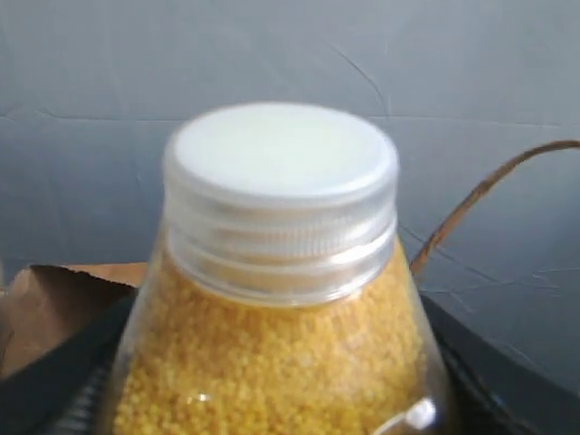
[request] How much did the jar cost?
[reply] I can't tell the jar's price from this photo.
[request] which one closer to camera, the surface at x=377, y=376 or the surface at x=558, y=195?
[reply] surface at x=377, y=376
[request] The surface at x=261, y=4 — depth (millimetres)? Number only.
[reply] 671
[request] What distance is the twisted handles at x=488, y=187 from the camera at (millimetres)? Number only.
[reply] 740
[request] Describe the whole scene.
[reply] A clear container full of small yellow grains, closed with a translucent ridged cap, fills the foreground. Behind it are a brown paper-like object and a curved brown cord, against a creased bluish-grey backdrop. Dark, blurry shapes sit at the lower edges on both sides of the container.
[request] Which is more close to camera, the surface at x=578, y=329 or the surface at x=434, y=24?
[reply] surface at x=434, y=24
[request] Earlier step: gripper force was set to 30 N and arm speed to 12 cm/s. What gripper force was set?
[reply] The gripper force was set to 30 N.
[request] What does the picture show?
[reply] It shows a close-up of a clear container of small yellow grains with a translucent lid, in front of a pale bluish-grey surface.
